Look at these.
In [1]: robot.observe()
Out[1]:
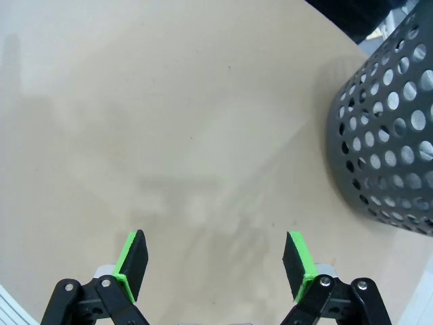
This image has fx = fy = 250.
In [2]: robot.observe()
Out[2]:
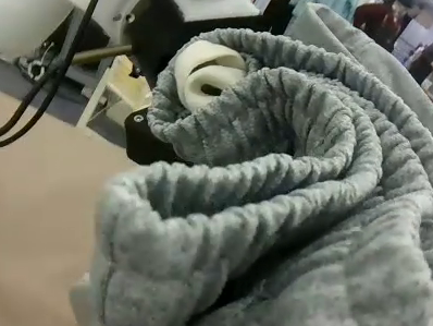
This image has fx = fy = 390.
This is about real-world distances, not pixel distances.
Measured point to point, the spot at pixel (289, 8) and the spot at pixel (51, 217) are 357.6 cm apart.
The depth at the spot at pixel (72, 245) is 61.9 cm.
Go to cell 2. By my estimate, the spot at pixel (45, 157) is 73.1 cm from the camera.
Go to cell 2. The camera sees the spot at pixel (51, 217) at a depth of 63.9 cm.
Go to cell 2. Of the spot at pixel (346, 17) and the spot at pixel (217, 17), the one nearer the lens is the spot at pixel (217, 17).
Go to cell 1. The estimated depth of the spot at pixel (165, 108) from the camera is 24.8 cm.
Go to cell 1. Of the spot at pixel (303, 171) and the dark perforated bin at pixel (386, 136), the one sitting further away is the spot at pixel (303, 171).
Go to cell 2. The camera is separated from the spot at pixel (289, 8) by 366.5 cm.
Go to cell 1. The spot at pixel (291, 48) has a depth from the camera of 28.7 cm.
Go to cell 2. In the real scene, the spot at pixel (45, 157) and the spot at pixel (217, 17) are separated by 62.8 cm, point to point.
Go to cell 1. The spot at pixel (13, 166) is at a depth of 21.0 cm.
